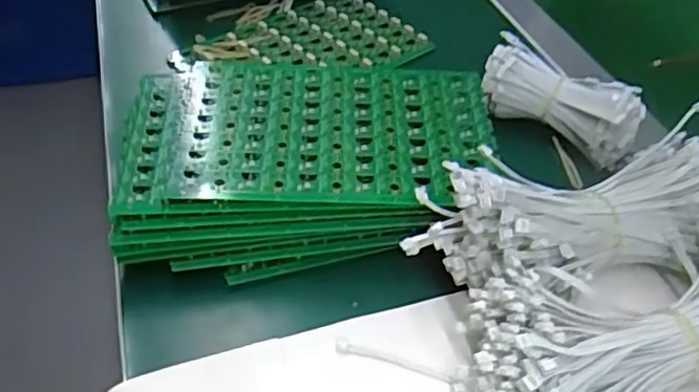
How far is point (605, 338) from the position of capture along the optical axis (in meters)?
0.280

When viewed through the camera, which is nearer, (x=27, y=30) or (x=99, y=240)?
(x=27, y=30)

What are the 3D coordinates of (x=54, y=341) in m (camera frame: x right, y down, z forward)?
(-0.818, 0.402, 1.807)

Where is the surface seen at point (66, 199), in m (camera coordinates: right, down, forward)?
(-0.802, 0.010, 1.851)

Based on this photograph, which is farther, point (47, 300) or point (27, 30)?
point (47, 300)

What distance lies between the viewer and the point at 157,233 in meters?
0.340

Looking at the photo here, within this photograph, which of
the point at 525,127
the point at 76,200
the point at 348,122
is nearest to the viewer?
the point at 348,122

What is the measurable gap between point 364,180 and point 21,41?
1492 mm

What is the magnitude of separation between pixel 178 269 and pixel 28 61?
150.6 centimetres

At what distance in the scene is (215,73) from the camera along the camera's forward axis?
410mm

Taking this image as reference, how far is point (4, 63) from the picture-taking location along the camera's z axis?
1.654 m

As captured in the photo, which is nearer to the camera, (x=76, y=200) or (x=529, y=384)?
(x=529, y=384)

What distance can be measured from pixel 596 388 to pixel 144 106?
0.291 m

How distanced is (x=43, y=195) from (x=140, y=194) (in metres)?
1.748

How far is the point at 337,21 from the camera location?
542mm

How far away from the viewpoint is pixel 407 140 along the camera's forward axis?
37.3cm

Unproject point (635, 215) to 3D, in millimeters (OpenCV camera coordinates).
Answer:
(151, 10, 344)

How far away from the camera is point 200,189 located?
1.122 feet

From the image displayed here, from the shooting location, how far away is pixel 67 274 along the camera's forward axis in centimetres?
185.6

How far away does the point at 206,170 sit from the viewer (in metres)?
0.352

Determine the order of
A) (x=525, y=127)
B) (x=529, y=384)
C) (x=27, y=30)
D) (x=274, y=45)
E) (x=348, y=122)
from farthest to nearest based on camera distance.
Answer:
(x=27, y=30) → (x=274, y=45) → (x=525, y=127) → (x=348, y=122) → (x=529, y=384)

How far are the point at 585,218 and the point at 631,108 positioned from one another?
0.391 feet

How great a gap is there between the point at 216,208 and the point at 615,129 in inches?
9.72
